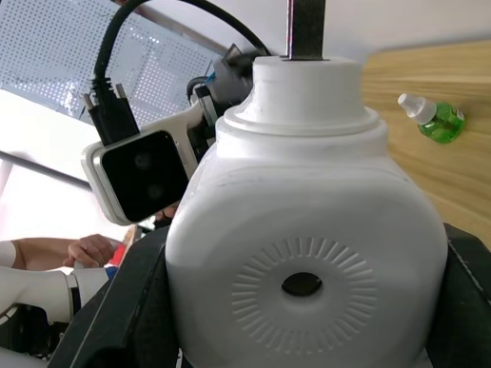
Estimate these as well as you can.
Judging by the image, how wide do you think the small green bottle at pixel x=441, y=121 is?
around 36 millimeters
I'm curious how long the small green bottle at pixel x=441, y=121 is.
around 81 millimeters
